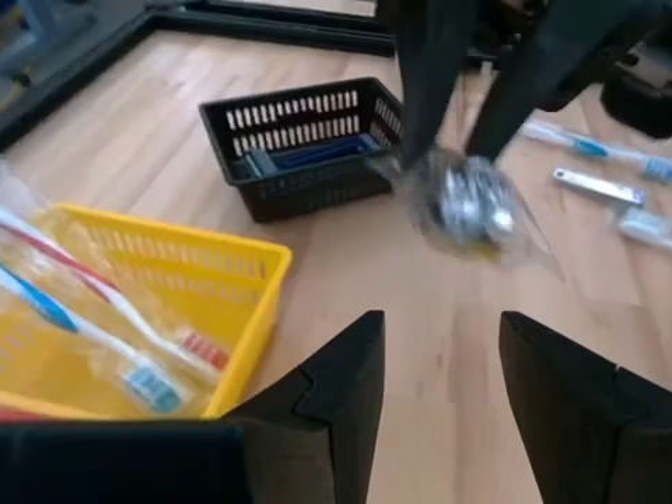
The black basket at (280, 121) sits 334 mm from the gripper's fingertips.
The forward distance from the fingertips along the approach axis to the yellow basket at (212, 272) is 156 mm.
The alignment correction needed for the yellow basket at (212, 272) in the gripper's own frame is 126 mm to the left and 46 mm down.
